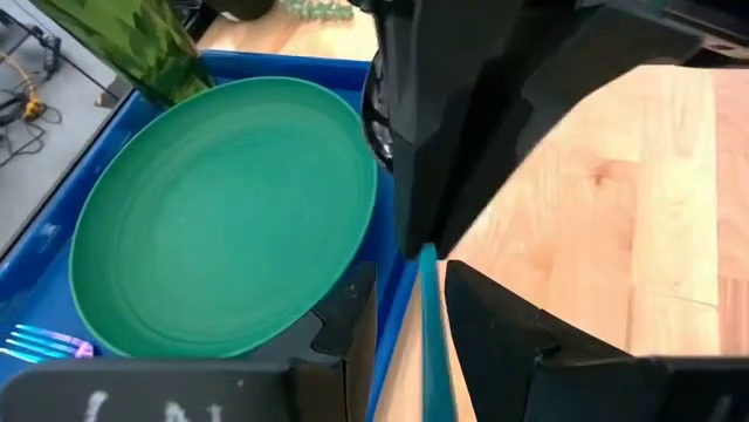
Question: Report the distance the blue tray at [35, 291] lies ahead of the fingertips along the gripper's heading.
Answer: 193 mm

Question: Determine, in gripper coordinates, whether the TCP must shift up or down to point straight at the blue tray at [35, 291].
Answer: Down

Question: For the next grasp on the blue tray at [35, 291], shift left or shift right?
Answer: Left

